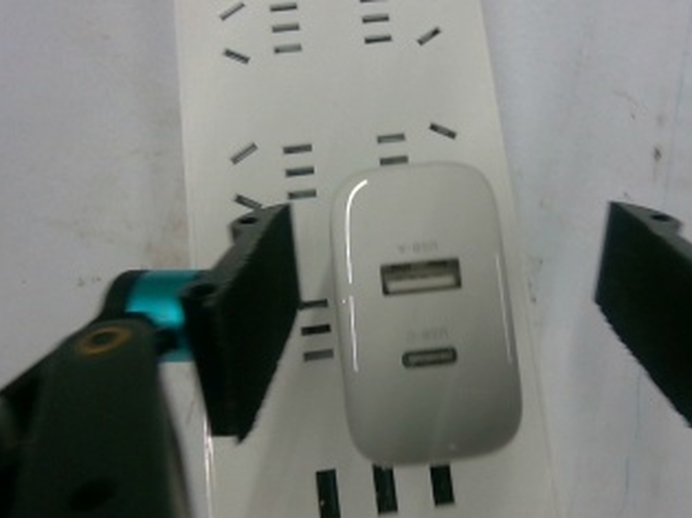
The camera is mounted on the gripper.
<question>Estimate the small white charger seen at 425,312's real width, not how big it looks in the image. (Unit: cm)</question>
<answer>2.8</answer>
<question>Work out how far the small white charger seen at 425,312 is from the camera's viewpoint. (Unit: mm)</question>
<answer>75</answer>
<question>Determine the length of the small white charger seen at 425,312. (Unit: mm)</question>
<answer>48</answer>
